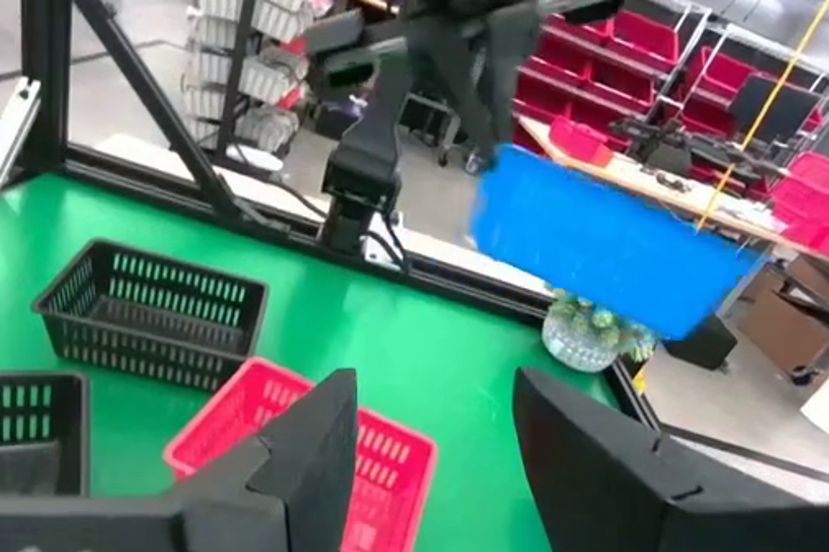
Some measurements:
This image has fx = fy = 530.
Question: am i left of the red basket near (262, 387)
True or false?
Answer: False

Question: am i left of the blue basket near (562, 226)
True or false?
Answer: True

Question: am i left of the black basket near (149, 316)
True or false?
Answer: False

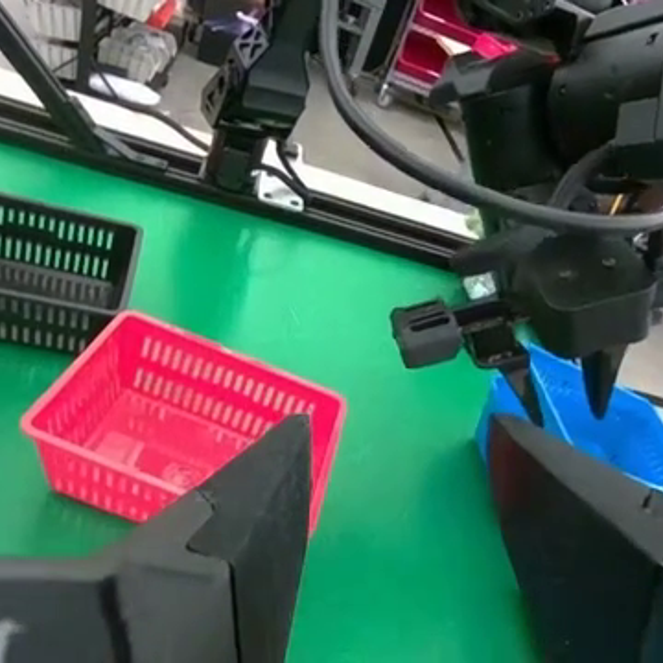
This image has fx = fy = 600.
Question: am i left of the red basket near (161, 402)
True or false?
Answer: False

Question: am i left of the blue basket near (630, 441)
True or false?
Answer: True

